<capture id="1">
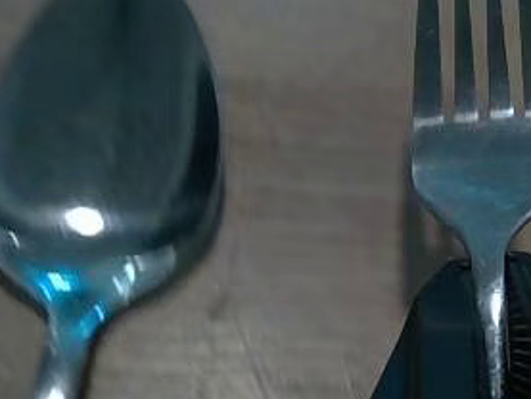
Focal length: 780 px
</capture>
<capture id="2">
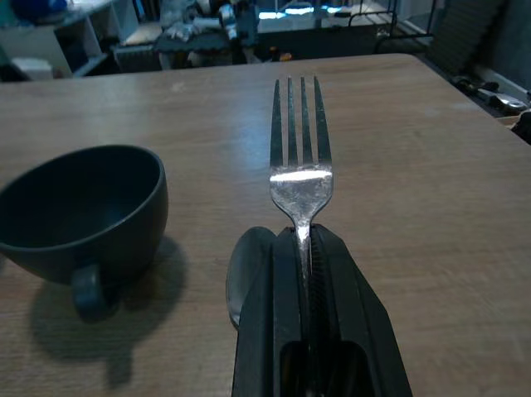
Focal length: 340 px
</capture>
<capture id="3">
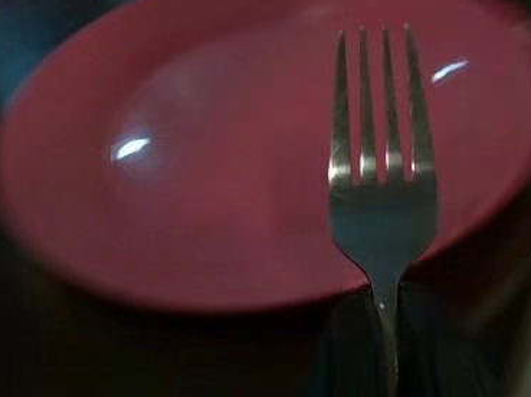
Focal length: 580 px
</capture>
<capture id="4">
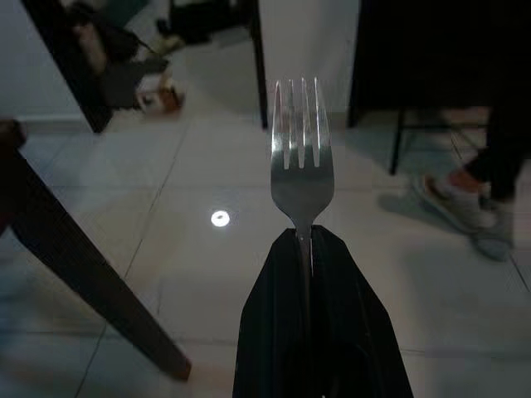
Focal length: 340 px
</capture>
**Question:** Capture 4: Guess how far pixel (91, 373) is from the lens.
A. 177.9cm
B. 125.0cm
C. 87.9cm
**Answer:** C

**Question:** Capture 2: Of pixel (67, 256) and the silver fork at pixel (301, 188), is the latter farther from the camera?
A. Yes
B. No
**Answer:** B

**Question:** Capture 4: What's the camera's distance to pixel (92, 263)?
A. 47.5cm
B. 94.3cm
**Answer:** A

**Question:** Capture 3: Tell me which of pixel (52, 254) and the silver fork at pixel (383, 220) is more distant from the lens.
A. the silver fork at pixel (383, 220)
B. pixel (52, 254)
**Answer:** B

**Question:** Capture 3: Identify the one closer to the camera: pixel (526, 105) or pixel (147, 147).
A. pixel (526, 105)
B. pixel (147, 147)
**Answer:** A

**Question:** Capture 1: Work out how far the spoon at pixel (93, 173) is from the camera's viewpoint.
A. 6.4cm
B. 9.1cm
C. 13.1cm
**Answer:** C

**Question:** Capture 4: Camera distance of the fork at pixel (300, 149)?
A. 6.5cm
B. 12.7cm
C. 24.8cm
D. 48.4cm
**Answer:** B

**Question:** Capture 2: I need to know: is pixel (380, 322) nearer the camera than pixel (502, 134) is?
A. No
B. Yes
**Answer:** B

